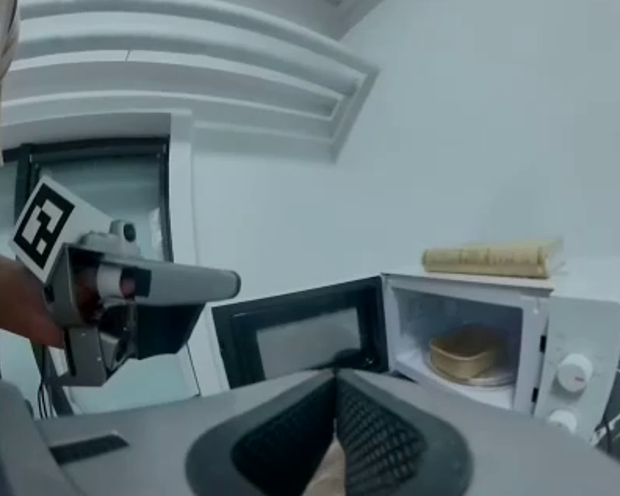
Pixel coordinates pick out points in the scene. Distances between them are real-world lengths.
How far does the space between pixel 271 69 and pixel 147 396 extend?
2.04 meters

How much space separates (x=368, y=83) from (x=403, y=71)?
267 mm

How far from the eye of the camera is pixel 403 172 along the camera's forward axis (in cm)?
109.7

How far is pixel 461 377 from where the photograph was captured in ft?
1.14

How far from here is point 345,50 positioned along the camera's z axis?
1030 mm

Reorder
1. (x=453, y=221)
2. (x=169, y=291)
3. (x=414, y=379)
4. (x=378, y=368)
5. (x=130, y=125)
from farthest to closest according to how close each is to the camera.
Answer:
1. (x=130, y=125)
2. (x=453, y=221)
3. (x=378, y=368)
4. (x=414, y=379)
5. (x=169, y=291)

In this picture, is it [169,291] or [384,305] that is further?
[384,305]

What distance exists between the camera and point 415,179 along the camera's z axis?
103.7 centimetres

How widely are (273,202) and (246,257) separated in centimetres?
35.5

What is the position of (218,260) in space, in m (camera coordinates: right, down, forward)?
(-0.485, 0.065, 1.222)

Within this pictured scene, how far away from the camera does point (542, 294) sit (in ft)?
0.65

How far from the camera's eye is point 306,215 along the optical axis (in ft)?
4.83

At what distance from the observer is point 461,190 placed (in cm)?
84.5

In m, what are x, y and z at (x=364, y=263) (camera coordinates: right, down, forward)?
(0.331, 0.097, 1.418)

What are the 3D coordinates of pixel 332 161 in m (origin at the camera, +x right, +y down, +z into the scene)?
(0.151, -0.602, 1.585)

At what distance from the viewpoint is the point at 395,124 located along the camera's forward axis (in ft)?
3.62

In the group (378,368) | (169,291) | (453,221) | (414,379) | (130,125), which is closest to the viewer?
(169,291)

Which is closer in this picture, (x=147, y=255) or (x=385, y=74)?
(x=385, y=74)

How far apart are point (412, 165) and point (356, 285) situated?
0.85 m

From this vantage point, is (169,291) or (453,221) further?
(453,221)

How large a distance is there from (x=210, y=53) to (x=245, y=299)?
120.6 centimetres

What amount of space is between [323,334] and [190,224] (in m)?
0.94

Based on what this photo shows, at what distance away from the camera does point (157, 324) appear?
19.3 cm
